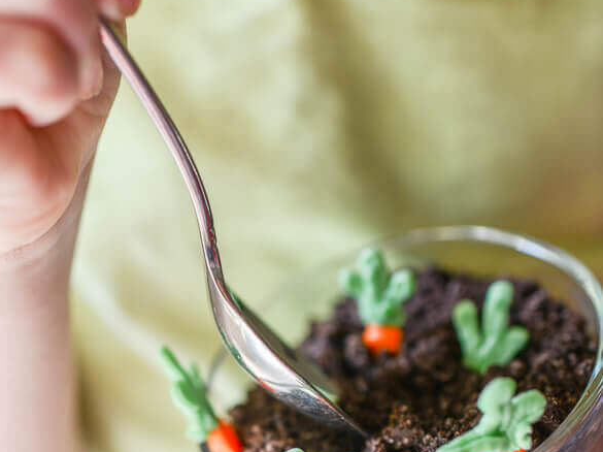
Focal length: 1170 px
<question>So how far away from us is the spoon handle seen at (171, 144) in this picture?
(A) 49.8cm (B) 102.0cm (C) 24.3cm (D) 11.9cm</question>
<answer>C</answer>
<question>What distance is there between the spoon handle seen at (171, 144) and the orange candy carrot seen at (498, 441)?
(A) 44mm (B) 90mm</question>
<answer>B</answer>
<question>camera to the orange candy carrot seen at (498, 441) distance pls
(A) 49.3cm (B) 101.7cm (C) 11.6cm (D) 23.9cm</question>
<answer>D</answer>
